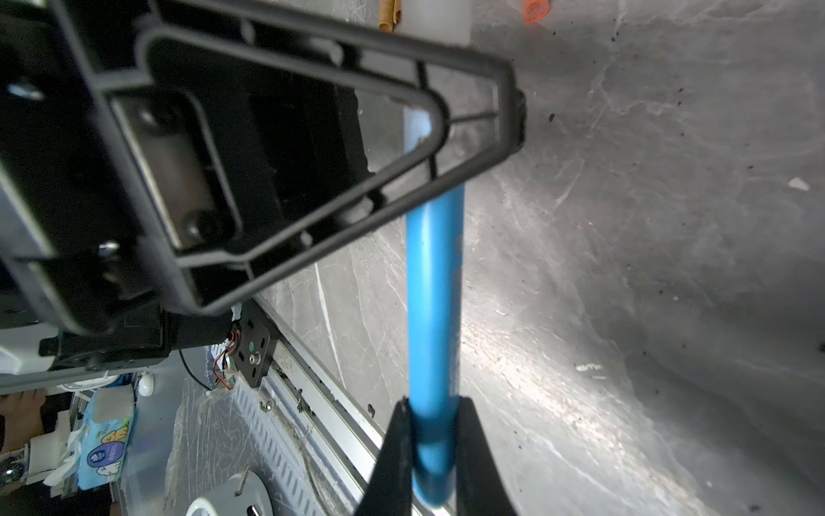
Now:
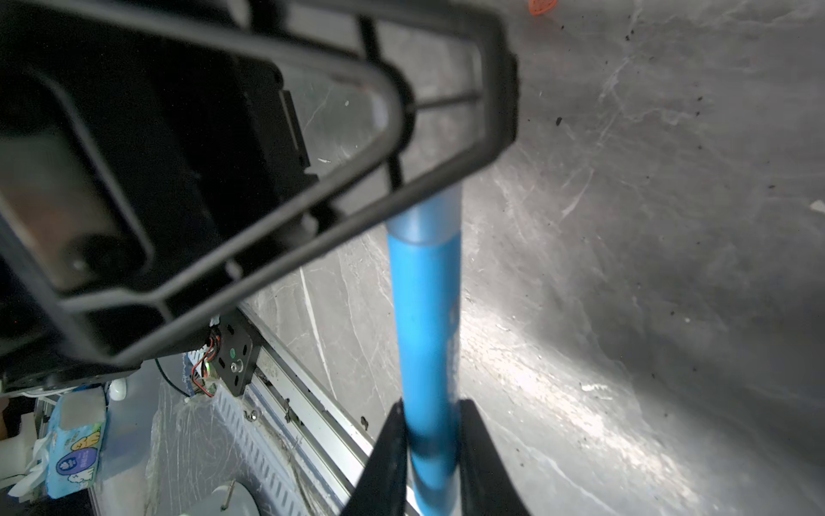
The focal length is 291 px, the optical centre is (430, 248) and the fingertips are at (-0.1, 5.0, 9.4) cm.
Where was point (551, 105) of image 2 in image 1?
[544, 103]
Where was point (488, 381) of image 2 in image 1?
[487, 365]
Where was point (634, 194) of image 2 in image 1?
[623, 180]
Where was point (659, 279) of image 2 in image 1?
[648, 259]
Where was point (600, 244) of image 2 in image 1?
[592, 229]
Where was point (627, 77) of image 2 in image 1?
[613, 74]
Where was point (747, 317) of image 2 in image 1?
[733, 293]
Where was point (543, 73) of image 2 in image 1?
[537, 74]
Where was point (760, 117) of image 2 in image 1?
[737, 103]
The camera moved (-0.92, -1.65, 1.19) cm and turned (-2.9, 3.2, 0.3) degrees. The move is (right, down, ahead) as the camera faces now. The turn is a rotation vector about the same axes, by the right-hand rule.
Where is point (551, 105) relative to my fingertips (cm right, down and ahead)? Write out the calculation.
Match in image 1: (544, 103)
Lens distortion: small
Without the rotation = (544, 103) rotated by (2.9, -3.2, -0.3) degrees = (528, 87)
Parallax in x = 528 - 551 = -23 px
Pixels from centre = 528 - 430 = 98 px
Depth = (focal length * move right - pixels from centre * move ahead) / parallax = (291 * (-0.92) - 98 * 1.19) / (-23) = (-267.72 - 116.62) / (-23) = -384.34 / (-23) = 16.7 cm
Right of the camera ~ 6.9 cm
Down from the camera ~ -7.7 cm
From the fingertips = (right, down, depth) - fingertips = (6.9, -7.7, 16.7) - (-0.1, 5.0, 9.4) = (7.0, -12.7, 7.3) cm
Would closing now pinch that exact spot? no
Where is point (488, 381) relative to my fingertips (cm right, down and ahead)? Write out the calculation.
Match in image 1: (487, 365)
Lens distortion: small
Without the rotation = (487, 365) rotated by (2.9, -3.2, -0.3) degrees = (470, 347)
Parallax in y = 347 - 381 = -34 px
Pixels from centre = 347 - 248 = 99 px
Depth = (focal length * move down - pixels from centre * move ahead) / parallax = (291 * (-1.65) - 99 * 1.19) / (-34) = (-480.15 - 117.81) / (-34) = -597.96 / (-34) = 17.6 cm
Right of the camera ~ 3.5 cm
Down from the camera ~ 7.5 cm
From the fingertips = (right, down, depth) - fingertips = (3.5, 7.5, 17.6) - (-0.1, 5.0, 9.4) = (3.6, 2.5, 8.2) cm
Would closing now pinch that exact spot? no
